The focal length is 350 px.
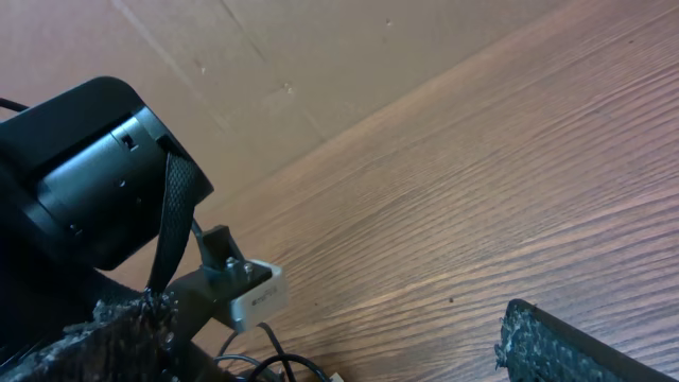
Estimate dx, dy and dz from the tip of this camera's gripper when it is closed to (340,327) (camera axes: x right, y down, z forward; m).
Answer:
(0.003, 0.086, 0.205)

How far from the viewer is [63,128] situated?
128 mm

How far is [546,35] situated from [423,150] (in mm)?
228

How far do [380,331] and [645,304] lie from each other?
167mm

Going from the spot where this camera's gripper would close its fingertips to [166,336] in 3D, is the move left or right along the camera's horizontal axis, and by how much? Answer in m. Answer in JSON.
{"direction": "left", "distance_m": 0.046}

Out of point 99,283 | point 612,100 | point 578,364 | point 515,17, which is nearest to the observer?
point 578,364

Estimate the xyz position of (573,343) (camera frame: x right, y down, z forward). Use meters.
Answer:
(0.047, 0.031, 0.068)

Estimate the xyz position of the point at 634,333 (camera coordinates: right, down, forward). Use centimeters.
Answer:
(15.8, 7.6, 18.1)

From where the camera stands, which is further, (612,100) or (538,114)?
(538,114)

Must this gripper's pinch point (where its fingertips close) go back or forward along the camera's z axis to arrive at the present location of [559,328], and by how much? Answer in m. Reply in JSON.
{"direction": "back", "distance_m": 0.022}

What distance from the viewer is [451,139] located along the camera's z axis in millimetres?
405

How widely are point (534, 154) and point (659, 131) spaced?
84 millimetres

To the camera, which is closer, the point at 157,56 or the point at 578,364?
the point at 578,364

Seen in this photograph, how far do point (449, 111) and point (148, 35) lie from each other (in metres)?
0.484

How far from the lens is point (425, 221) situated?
0.333m

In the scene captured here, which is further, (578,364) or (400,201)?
(400,201)

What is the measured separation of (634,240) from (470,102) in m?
0.268

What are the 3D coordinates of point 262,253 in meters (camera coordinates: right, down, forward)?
(-0.102, 0.088, 0.474)

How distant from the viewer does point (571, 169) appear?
0.278 metres

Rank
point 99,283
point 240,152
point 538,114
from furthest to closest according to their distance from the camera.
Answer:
point 240,152
point 538,114
point 99,283

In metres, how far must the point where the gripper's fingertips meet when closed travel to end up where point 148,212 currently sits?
0.093

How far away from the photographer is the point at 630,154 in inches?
10.07

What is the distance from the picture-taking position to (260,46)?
0.550m

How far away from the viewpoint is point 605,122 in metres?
0.291

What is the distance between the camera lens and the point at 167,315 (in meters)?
0.094

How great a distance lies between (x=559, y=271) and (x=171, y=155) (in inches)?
9.48

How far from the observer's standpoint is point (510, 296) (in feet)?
0.763
